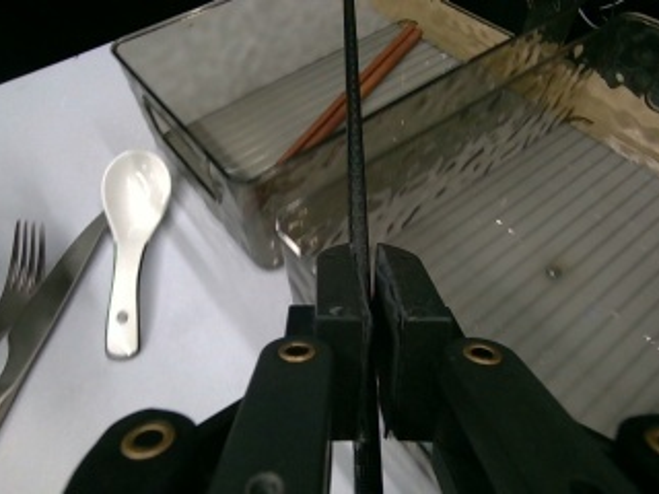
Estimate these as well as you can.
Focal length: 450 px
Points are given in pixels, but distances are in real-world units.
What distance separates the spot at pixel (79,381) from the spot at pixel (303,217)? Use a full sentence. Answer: The segment joining the spot at pixel (79,381) and the spot at pixel (303,217) has a length of 0.15 m.
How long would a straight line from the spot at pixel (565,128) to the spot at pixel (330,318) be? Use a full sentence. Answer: Measured in 3D, the distance from the spot at pixel (565,128) to the spot at pixel (330,318) is 0.31 m.
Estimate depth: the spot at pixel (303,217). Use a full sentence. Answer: The spot at pixel (303,217) is at a depth of 0.20 m.
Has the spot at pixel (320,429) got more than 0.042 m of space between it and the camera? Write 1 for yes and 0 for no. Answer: 1
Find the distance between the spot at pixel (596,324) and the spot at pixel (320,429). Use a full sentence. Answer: Going straight from the spot at pixel (596,324) to the spot at pixel (320,429) covers 0.23 m.
